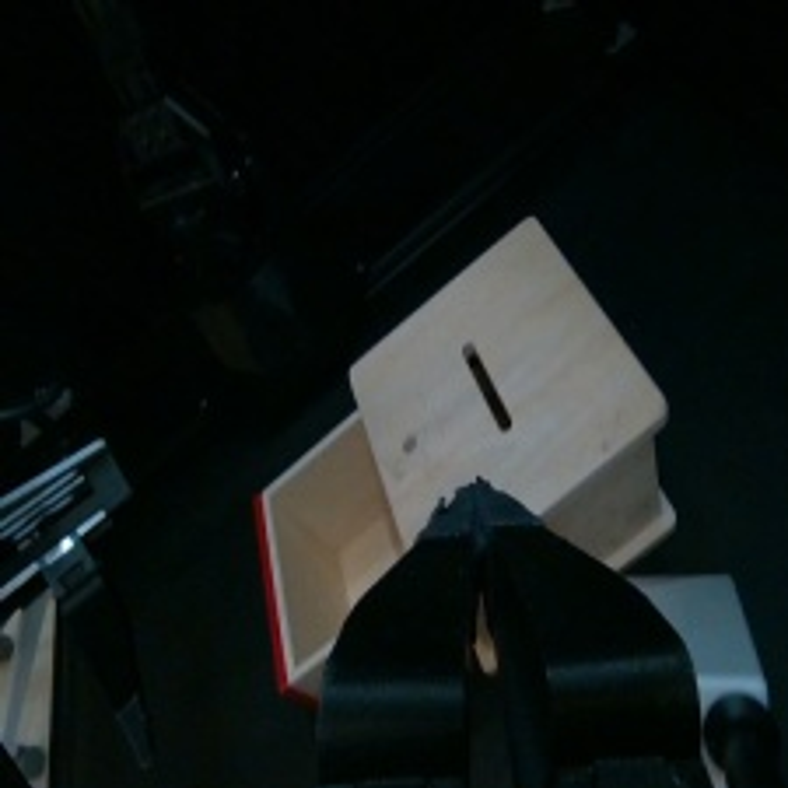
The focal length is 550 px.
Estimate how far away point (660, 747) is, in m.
0.072
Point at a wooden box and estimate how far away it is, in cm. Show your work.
Pixel: (513, 376)
Edge pixels: (271, 614), (628, 354)
Apparent size = √((628 - 271)² + (614 - 354)²) = 442 px
Real size ≈ 24.4 cm
Depth = focal length × real size / apparent size = 550 × 24.4 / 442 = 30.4 cm
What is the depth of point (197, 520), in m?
0.531
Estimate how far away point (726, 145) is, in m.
0.471
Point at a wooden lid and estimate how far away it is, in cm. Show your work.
Pixel: (576, 397)
Edge pixels: (419, 312), (557, 498)
Apparent size = √((557 - 419)² + (498 - 312)²) = 232 px
Real size ≈ 14.1 cm
Depth = focal length × real size / apparent size = 550 × 14.1 / 232 = 33.4 cm
